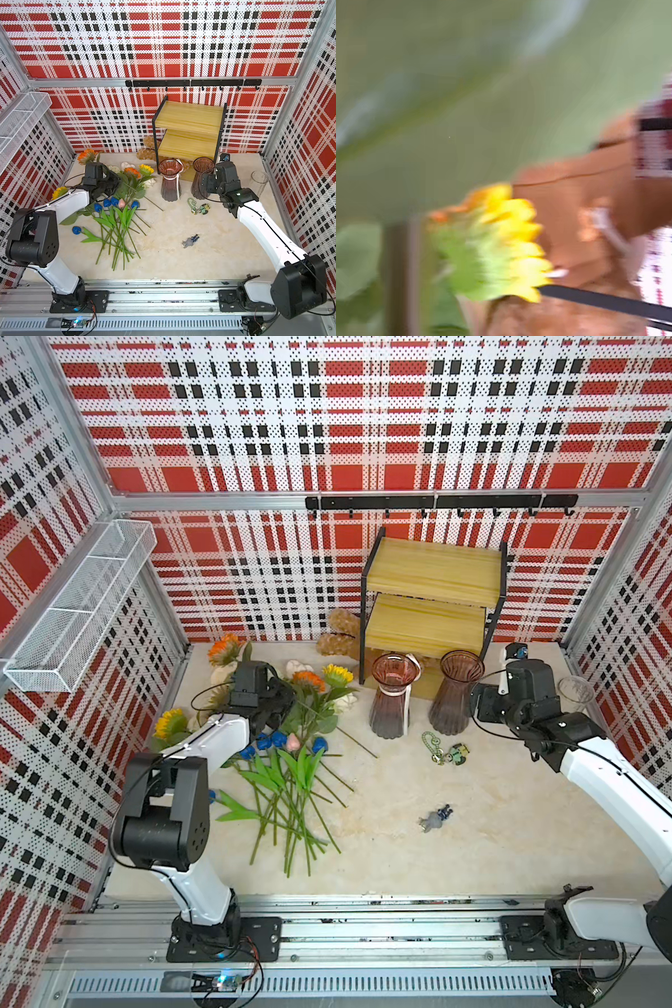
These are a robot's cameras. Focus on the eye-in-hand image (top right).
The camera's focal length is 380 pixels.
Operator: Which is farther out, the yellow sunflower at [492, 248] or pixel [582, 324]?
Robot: pixel [582, 324]
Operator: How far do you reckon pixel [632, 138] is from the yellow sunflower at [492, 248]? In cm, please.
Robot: 18.8
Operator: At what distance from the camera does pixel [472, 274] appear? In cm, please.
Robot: 21.9
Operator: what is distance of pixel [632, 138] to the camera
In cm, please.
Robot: 35.6
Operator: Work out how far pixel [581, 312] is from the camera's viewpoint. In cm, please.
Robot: 32.6
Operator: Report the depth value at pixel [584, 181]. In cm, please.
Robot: 32.8
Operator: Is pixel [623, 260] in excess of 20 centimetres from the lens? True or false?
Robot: true
